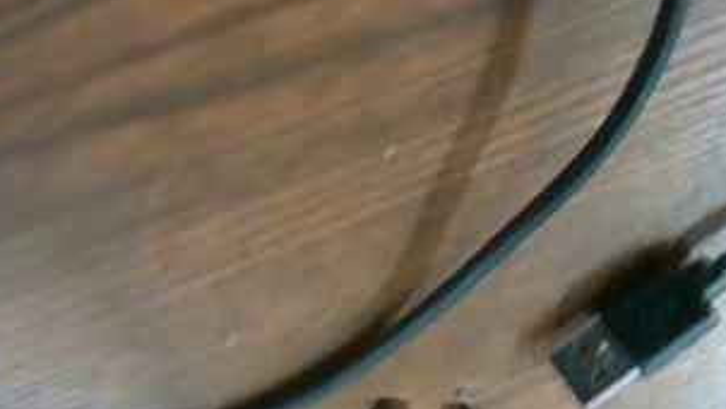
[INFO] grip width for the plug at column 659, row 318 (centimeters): 1.4
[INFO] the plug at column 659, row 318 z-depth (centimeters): 14.1
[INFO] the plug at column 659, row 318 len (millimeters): 34
